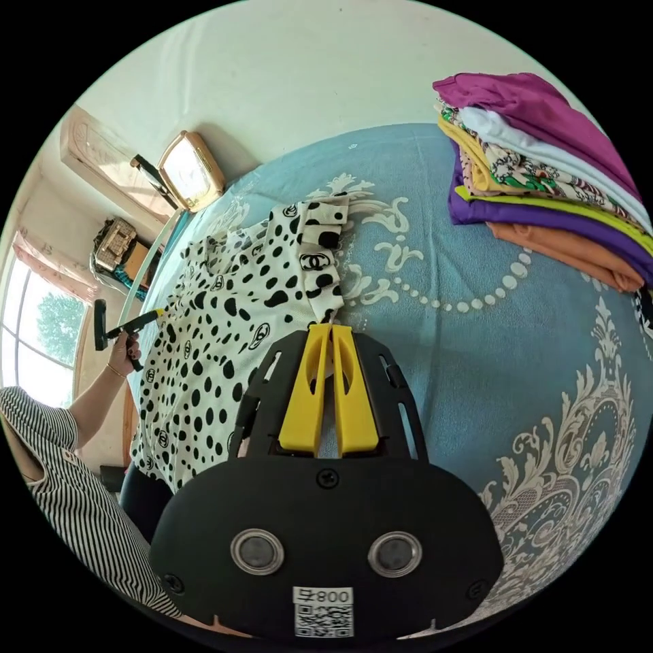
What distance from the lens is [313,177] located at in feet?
0.97

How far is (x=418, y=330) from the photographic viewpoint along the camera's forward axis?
5.66 inches

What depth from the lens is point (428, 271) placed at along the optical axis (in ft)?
0.51

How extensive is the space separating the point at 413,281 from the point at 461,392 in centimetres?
10.2

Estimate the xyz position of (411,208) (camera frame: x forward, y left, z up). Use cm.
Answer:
(18.5, -10.1, 14.5)

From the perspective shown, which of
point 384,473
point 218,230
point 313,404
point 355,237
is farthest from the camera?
point 218,230

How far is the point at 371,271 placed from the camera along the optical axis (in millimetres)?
182

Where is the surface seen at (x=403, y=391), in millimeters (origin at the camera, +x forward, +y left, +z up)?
(77, -34, -26)

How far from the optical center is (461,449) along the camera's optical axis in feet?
0.33

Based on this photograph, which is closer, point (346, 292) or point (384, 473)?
point (384, 473)

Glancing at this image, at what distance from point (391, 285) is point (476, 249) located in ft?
0.32

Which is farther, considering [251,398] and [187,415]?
[187,415]

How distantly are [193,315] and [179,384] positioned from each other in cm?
12.8

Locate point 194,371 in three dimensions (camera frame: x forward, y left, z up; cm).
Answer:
(25.0, 20.4, -6.2)

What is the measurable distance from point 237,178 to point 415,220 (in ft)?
2.37

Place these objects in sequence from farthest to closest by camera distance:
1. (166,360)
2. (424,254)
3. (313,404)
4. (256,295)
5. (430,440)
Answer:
(166,360) → (256,295) → (424,254) → (430,440) → (313,404)

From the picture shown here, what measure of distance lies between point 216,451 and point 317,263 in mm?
257

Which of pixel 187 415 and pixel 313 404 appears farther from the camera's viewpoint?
pixel 187 415

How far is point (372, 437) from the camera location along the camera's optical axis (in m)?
0.06

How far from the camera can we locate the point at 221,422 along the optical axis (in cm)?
19.8

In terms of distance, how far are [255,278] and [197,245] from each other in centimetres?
25.4

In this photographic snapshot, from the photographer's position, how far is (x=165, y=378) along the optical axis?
0.30 metres

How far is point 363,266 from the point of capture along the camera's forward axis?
18.8 cm
